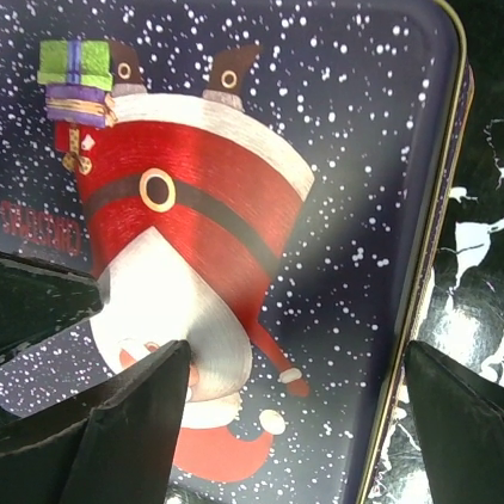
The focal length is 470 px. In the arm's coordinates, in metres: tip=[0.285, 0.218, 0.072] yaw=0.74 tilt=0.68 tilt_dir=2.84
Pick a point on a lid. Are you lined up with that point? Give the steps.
Lid: at (213, 190)
Spot straight below the gripper: (295, 352)
Gap right in the image: about -0.021 m
Gap up in the image: about 0.051 m
Image right, in the arm's axes = (cos(yaw), sin(yaw)) = (cos(0.74), sin(0.74)) = (0.738, 0.674)
Image up, in the arm's axes = (-sin(yaw), cos(yaw)) = (-0.674, 0.738)
Move = gap right * image right + gap up * image up = -0.021 * (0.738, 0.674) + 0.051 * (-0.674, 0.738) = (-0.050, 0.023) m
New position = tip + move = (0.285, 0.218) + (-0.050, 0.023) = (0.235, 0.241) m
Distance to move = sqrt((-0.050)^2 + 0.023^2) = 0.055 m
Lined up (within 0.02 m)? 0.055 >= 0.02, so no
